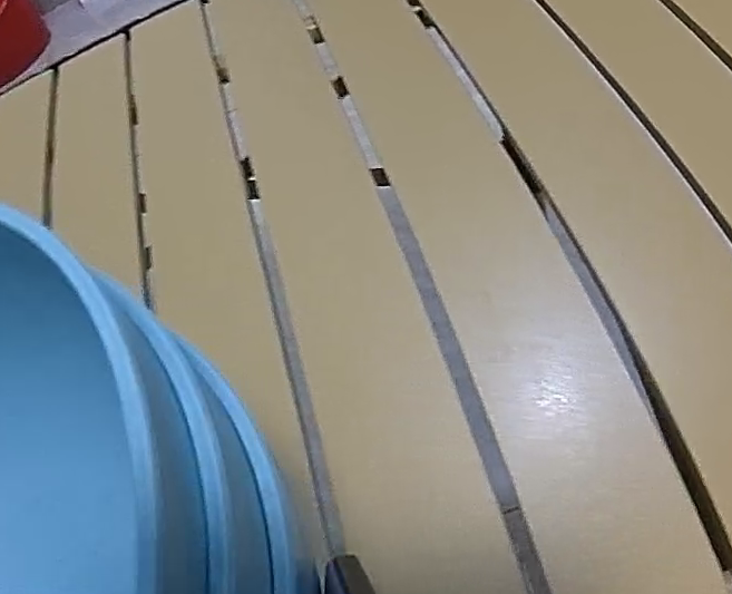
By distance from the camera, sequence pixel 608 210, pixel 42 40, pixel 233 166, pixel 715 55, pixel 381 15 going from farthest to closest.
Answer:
1. pixel 42 40
2. pixel 381 15
3. pixel 233 166
4. pixel 715 55
5. pixel 608 210

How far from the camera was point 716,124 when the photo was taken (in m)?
0.324

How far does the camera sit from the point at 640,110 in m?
0.343

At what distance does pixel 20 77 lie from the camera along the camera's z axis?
1.647m

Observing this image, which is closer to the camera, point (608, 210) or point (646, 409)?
point (646, 409)

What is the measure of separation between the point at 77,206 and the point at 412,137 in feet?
0.607

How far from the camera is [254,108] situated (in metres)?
0.426

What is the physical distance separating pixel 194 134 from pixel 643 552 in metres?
0.310

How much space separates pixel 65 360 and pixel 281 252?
190mm

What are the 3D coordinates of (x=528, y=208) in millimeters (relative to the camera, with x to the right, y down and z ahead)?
(66, -36, 327)

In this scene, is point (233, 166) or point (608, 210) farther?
point (233, 166)

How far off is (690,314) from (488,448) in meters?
0.087

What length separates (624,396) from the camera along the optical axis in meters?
0.266

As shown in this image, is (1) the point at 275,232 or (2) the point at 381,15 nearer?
(1) the point at 275,232

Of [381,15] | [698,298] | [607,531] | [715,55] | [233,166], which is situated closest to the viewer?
[607,531]

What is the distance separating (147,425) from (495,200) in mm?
251

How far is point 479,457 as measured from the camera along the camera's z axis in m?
0.269

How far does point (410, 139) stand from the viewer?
0.373 meters

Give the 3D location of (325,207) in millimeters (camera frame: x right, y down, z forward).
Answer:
(-17, -39, 362)

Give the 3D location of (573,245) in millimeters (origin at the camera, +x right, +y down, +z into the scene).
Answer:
(81, -21, 314)

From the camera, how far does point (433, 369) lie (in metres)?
0.295

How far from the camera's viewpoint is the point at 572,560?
0.780ft
